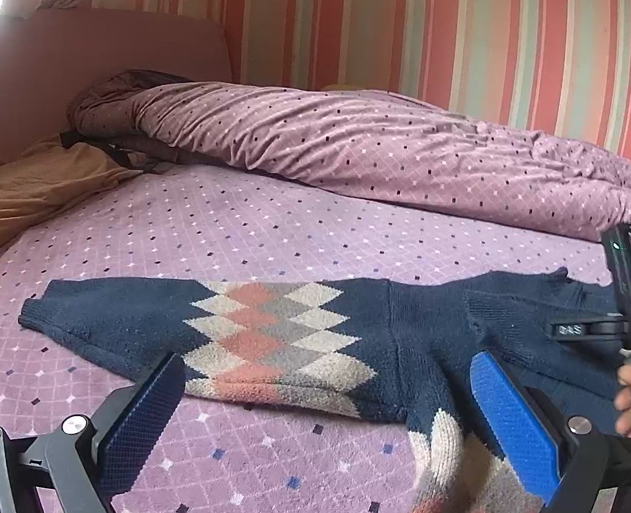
[request] Where along the depth axis is point column 467, row 415, counting from the camera? No need to be exact. Spell it out.
[reply] twenty-two centimetres
[request] Could you figure out which of point column 142, row 277 and point column 546, row 351 is farther away?
[reply] point column 142, row 277
[request] Which one is closer to the lens, point column 444, row 387 or point column 134, row 348, in this image?
[reply] point column 444, row 387
[request] Which of point column 129, row 210 and point column 162, row 110 is the camera farther from?
[reply] point column 162, row 110
[request] Can you measure point column 162, row 110 to point column 142, row 277? No need to be exact. Spell it out.
[reply] fifty-eight centimetres
